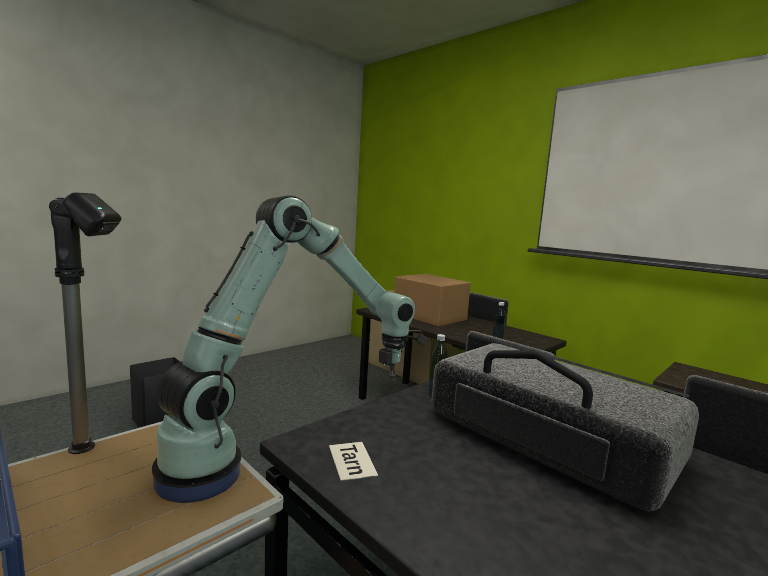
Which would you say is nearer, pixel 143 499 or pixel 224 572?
pixel 143 499

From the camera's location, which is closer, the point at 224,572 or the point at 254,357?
the point at 224,572

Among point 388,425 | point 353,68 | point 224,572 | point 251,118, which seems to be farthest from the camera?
point 353,68

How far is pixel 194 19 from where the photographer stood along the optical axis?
3.556 meters

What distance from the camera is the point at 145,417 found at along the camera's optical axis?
280.2 cm

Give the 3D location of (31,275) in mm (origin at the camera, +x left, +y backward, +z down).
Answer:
(2560, -3089, -91)

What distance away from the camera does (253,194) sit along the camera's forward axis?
4179mm

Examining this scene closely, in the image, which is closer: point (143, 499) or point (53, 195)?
point (143, 499)

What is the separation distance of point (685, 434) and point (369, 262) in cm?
397.2

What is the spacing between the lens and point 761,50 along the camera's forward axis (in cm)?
249.4

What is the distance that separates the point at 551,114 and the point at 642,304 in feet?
5.329

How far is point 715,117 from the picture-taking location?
2.637 metres

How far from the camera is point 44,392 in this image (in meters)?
3.260

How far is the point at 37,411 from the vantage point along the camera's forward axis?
9.983 feet

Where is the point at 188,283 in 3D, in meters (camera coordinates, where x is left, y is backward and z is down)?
(1.785, -3.883, -0.041)

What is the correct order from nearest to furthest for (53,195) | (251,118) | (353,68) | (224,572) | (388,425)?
(388,425) → (224,572) → (53,195) → (251,118) → (353,68)

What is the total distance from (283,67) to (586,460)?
4258 millimetres

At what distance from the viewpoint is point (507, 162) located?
369.2 cm

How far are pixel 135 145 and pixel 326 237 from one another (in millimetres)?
3201

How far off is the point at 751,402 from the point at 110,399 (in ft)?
12.879

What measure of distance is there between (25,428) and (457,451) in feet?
9.726

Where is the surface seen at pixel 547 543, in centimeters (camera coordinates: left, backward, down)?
(-42.2, -109.7, 65.9)

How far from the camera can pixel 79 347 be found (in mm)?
936
